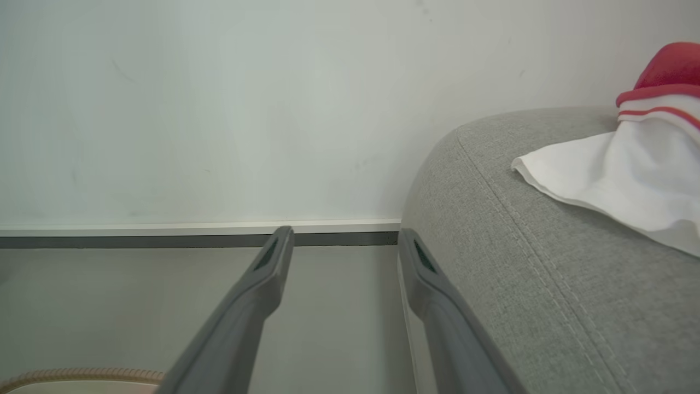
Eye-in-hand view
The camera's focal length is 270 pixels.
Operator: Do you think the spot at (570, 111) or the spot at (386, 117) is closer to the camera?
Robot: the spot at (570, 111)
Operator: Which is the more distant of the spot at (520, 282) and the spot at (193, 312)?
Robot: the spot at (193, 312)
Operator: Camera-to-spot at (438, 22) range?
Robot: 33.9cm
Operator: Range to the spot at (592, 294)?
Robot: 12.3cm
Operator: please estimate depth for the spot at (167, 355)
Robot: 41.6cm
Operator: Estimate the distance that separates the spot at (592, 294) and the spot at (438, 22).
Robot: 36.3cm
